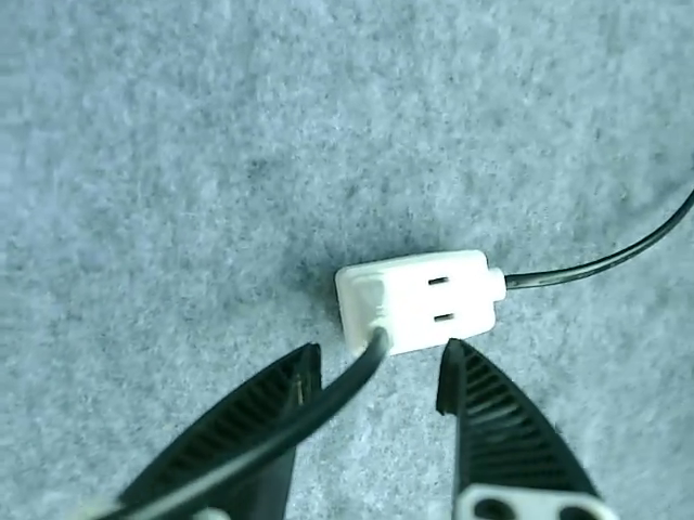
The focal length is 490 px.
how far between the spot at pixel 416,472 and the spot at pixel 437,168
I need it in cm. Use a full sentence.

The spot at pixel 416,472 and the spot at pixel 437,168 sit about 11.5 centimetres from each other.

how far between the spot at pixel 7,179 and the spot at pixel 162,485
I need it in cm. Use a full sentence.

The spot at pixel 7,179 and the spot at pixel 162,485 sit about 10.7 centimetres from each other.

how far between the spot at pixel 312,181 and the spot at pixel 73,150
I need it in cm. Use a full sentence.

The spot at pixel 312,181 and the spot at pixel 73,150 sit about 6.9 centimetres from each other.

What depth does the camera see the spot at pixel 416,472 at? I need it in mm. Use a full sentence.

In this image, the depth of the spot at pixel 416,472 is roughly 188 millimetres.

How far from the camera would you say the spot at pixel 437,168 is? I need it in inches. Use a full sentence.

The spot at pixel 437,168 has a depth from the camera of 6.7 inches.

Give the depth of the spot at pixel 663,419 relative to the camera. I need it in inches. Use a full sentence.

The spot at pixel 663,419 is at a depth of 8.6 inches.

